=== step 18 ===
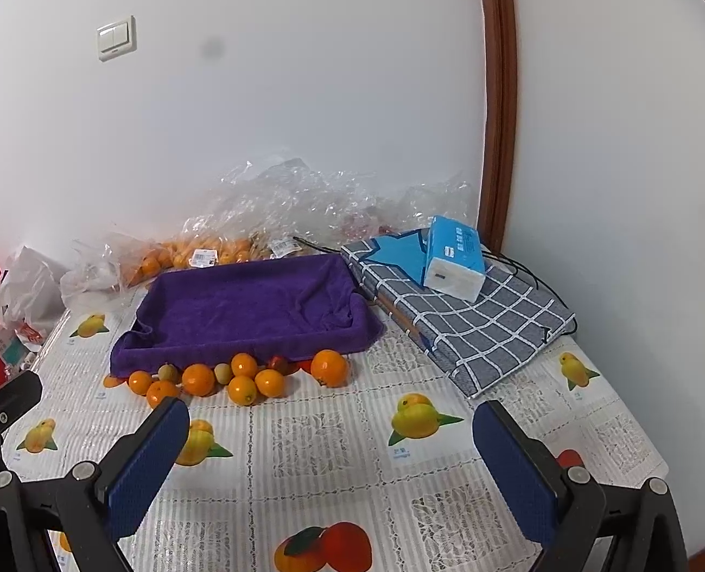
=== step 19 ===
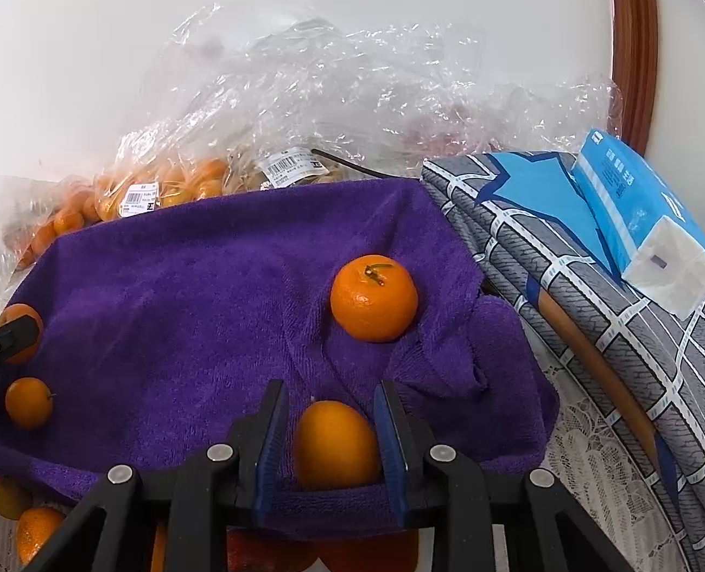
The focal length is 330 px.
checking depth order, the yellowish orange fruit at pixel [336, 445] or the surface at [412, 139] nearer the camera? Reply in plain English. That's the yellowish orange fruit at pixel [336, 445].
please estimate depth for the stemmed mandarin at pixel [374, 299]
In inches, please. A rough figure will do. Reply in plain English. It's roughly 6 in from the lens.
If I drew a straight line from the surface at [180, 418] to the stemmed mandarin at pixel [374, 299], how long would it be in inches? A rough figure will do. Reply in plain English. roughly 4 in
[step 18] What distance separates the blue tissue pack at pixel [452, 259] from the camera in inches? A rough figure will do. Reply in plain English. It's roughly 18 in from the lens.
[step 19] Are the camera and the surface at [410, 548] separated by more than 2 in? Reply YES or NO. YES
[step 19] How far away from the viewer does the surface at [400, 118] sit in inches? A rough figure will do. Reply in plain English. About 12 in from the camera.
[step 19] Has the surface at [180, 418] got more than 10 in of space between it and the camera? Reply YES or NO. NO
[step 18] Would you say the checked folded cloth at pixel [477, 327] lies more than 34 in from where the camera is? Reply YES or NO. NO
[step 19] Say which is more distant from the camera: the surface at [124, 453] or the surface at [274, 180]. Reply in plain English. The surface at [274, 180] is deeper.
